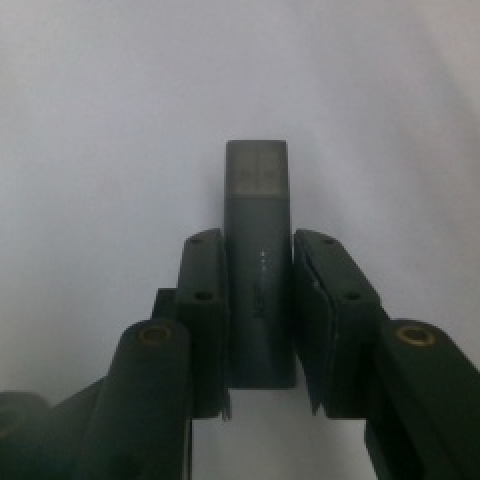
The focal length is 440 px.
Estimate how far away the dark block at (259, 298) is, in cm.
9.0
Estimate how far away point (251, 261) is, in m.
0.09
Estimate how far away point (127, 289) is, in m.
0.13
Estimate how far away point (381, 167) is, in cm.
13.5
